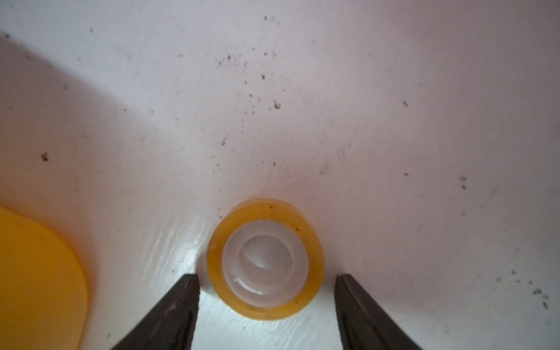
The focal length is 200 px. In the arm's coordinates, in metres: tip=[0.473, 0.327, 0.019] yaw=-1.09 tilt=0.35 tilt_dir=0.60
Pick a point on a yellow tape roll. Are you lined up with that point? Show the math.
Yellow tape roll: at (264, 258)
Going straight down, the gripper lands at: (274, 282)
Error right in the picture ≈ -0.005 m
Error up in the picture ≈ 0.012 m
Picture right, in the arm's axes = (cos(yaw), sin(yaw)) = (cos(-1.09), sin(-1.09)) = (0.462, -0.887)
Picture up, in the arm's axes = (-sin(yaw), cos(yaw)) = (0.887, 0.462)
Move = error right × picture right + error up × picture up = -0.005 × (0.462, -0.887) + 0.012 × (0.887, 0.462) = (0.008, 0.010) m
Goal = tip + move = (0.473, 0.327) + (0.008, 0.010) = (0.481, 0.337) m
Length of the move = √(0.008² + 0.010²) = 0.013 m
Lined up (within 0.02 m)? 0.013 < 0.02, so yes
